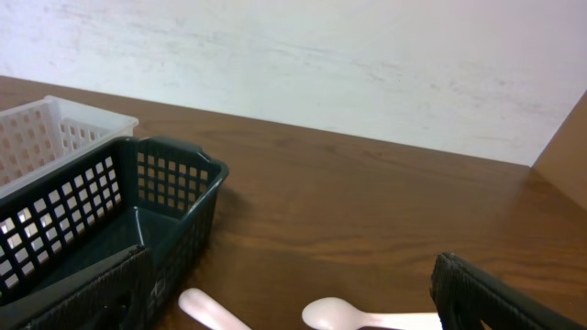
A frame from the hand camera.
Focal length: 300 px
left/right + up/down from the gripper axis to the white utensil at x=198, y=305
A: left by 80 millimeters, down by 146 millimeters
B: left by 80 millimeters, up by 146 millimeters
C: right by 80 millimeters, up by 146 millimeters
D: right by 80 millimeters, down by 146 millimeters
A
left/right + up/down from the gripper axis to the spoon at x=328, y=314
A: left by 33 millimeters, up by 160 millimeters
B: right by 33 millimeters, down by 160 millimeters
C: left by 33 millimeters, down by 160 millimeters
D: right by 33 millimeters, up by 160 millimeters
B
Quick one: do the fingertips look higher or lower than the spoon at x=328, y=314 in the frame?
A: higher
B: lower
A
